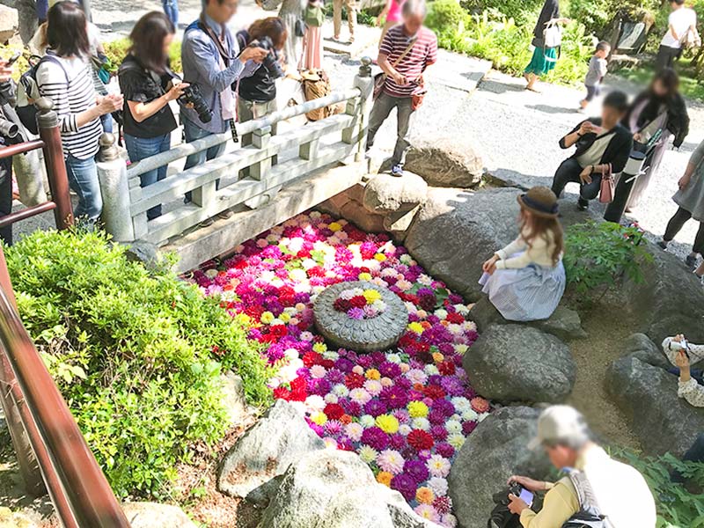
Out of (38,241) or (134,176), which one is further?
(134,176)

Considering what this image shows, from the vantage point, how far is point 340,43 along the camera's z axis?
2113 millimetres

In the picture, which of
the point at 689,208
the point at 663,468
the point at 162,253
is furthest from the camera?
the point at 689,208

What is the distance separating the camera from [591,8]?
0.74 metres

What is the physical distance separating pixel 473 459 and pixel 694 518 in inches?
47.7

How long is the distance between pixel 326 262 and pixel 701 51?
5035 millimetres

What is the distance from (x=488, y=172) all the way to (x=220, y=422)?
14.5 ft

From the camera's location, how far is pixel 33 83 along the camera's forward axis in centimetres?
320

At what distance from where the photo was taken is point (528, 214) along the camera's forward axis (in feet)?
1.64

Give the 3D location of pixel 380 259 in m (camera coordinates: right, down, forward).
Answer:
(0.27, -0.05, 5.64)

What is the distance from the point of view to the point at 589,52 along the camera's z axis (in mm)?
703

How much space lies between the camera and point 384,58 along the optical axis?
141 cm

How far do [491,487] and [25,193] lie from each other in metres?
3.67

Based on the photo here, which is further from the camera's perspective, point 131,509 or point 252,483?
point 252,483

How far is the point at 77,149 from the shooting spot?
11.5 ft

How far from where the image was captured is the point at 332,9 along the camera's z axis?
1.54 meters

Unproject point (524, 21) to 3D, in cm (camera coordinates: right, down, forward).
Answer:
(28, -39, 97)

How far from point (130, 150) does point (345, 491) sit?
97.2 inches

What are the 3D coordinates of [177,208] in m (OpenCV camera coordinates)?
(-1.32, -0.42, 4.55)

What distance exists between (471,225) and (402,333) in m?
1.21

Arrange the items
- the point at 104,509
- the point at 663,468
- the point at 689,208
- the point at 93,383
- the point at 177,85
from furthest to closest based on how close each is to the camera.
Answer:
the point at 689,208
the point at 663,468
the point at 93,383
the point at 177,85
the point at 104,509

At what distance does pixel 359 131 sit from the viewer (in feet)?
18.4

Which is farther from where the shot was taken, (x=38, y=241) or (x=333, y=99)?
(x=333, y=99)
